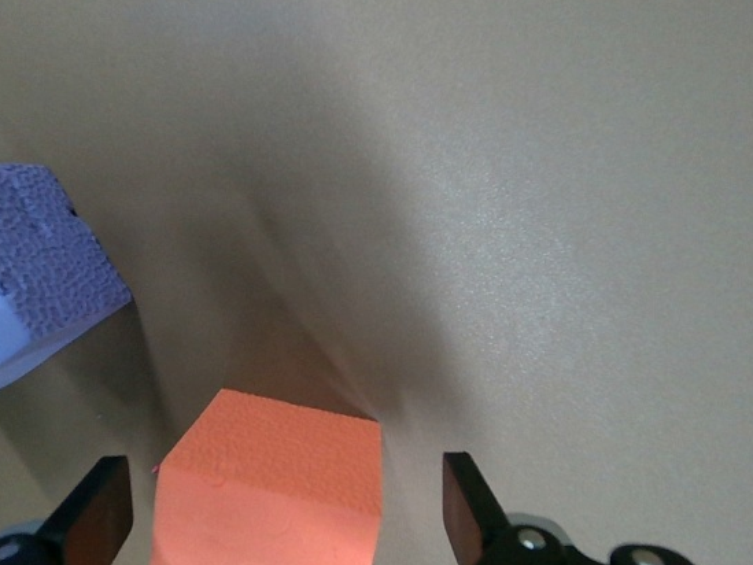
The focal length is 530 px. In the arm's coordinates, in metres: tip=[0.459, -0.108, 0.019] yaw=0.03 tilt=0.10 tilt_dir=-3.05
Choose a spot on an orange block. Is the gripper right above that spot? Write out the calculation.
Orange block: pixel (268, 505)
Spot straight below the gripper: (287, 461)
Offset right in the image ≈ 0.000 m
Offset up in the image ≈ 0.005 m (measured parallel to the ground, though from here the point appears below the landing spot)
Image right, in the arm's axes = (cos(yaw), sin(yaw)) = (cos(0.03), sin(0.03)) = (1.000, 0.030)
Image up, in the arm's axes = (-sin(yaw), cos(yaw)) = (-0.030, 1.000)
Move = offset right × image right + offset up × image up = 0.000 × (1.000, 0.030) + 0.005 × (-0.030, 1.000) = (0.000, 0.005) m
New position = tip + move = (0.459, -0.108) + (0.000, 0.005) = (0.459, -0.103) m
Length of the move = √(0.000² + 0.005²) = 0.005 m
Lined up (within 0.02 m)? 0.005 < 0.02, so yes
